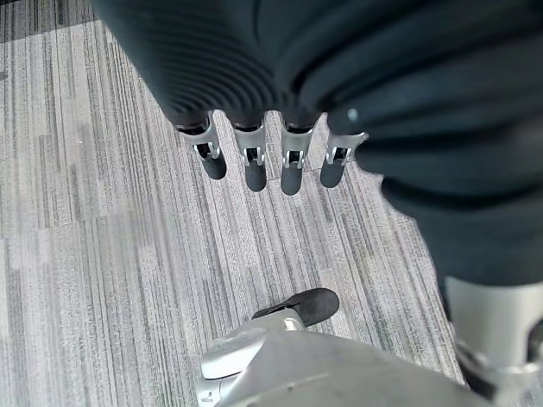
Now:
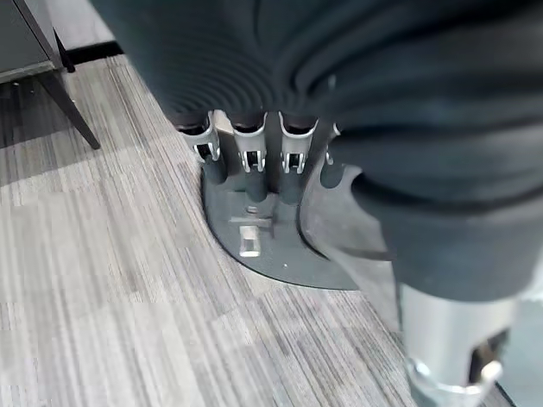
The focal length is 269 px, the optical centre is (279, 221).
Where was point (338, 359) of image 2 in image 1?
[378, 233]
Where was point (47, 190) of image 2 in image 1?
hidden
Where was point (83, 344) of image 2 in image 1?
[166, 167]
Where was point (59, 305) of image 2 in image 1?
[148, 132]
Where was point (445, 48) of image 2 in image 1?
on the gripper
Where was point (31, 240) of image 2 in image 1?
[125, 70]
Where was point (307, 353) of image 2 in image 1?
[351, 221]
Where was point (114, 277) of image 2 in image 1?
hidden
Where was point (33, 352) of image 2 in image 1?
[126, 164]
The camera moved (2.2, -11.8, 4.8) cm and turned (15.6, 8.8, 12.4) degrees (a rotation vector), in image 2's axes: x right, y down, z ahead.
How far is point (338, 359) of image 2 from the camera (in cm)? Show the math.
In image 1: (378, 233)
Lens distortion: small
With the camera's turn undone = (378, 233) rotated by (-15.6, -8.8, -12.4) degrees = (344, 289)
Shift in y = 289 - 359 = -70 px
Pixels from centre = 289 - 221 = 68 px
Depth = (focal length × move down - pixels from centre × move ahead) / shift = (269 × (-11.8) - 68 × 4.8) / (-70) = (-3174.2 - 326.4) / (-70) = -3500.6 / (-70) = 50.0 cm
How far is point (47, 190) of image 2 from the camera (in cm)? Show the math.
In image 1: hidden, so can't triangulate
Depth by eye ≈ 59.4 cm
